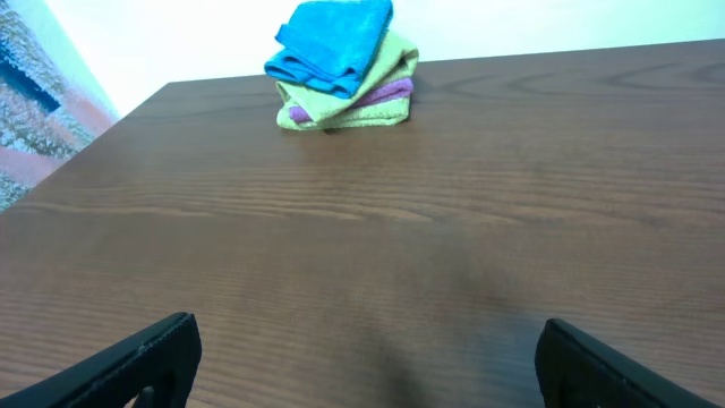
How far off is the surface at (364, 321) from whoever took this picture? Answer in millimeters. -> About 261 mm
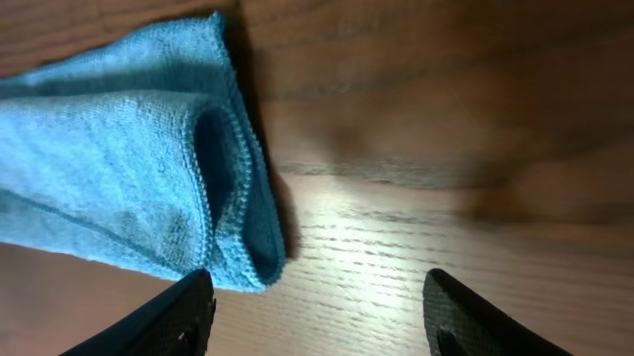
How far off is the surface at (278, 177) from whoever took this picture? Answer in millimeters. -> About 136 mm
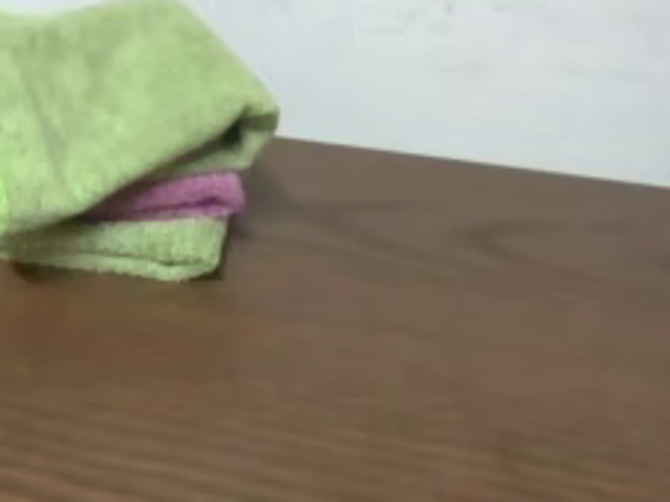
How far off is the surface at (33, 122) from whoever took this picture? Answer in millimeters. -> About 425 mm
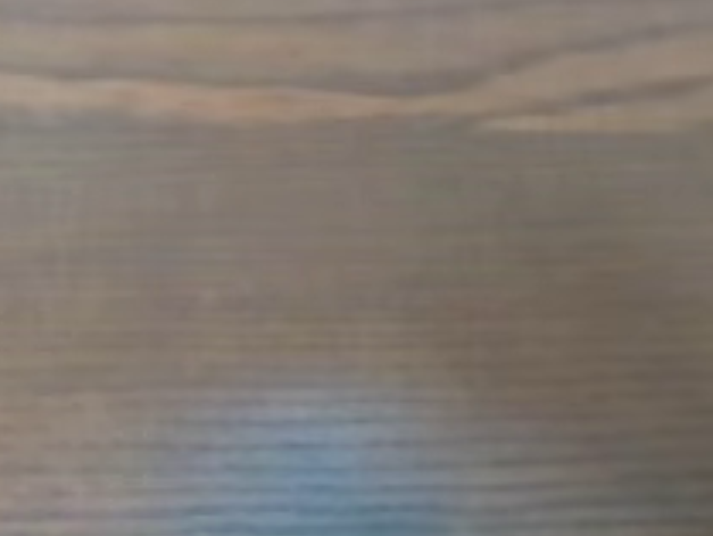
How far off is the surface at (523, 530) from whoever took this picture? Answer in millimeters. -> About 239 mm
